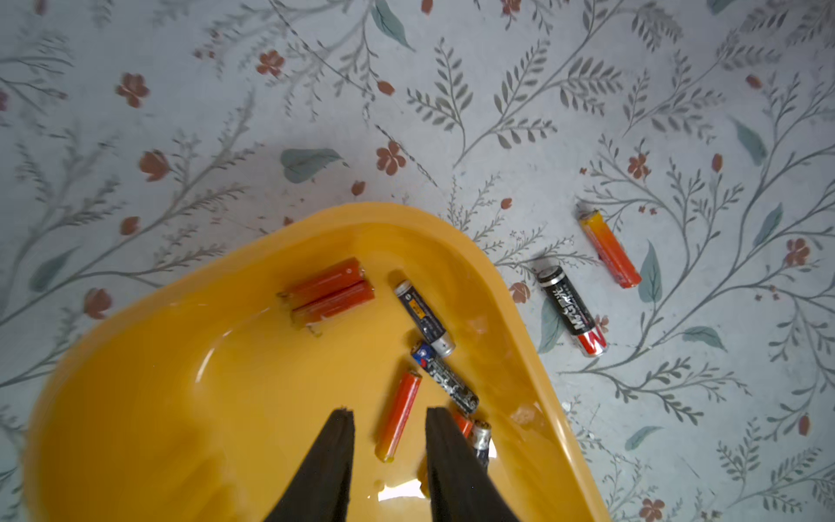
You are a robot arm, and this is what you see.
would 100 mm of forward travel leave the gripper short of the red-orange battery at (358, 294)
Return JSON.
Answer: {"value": false}
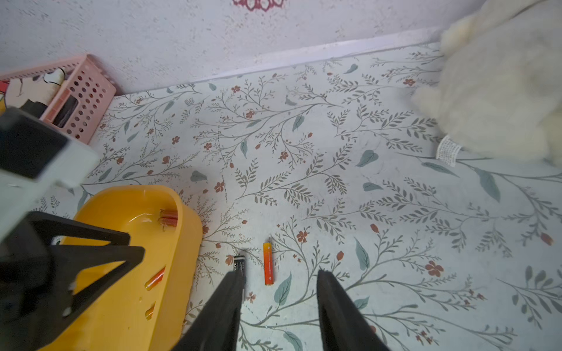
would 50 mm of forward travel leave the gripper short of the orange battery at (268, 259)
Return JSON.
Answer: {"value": true}
